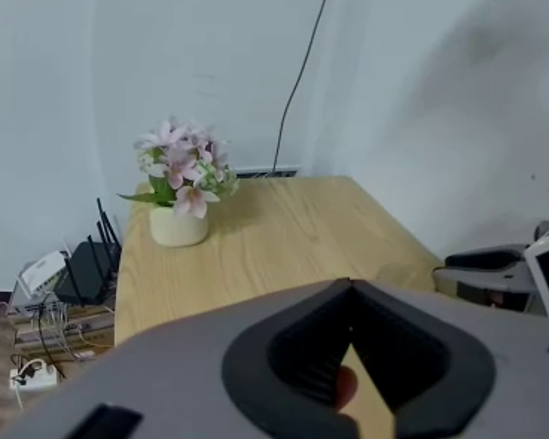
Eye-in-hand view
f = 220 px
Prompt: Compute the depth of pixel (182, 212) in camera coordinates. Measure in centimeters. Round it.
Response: roughly 34 cm

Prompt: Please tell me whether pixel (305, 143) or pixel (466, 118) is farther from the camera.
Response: pixel (305, 143)

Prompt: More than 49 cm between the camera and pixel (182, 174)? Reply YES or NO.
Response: NO

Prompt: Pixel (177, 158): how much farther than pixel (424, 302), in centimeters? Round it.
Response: roughly 27 cm

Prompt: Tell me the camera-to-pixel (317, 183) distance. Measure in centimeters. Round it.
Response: roughly 67 cm

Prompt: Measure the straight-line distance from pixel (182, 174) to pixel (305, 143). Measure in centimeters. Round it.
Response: roughly 54 cm

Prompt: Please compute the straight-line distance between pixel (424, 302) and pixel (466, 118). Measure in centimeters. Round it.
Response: roughly 46 cm

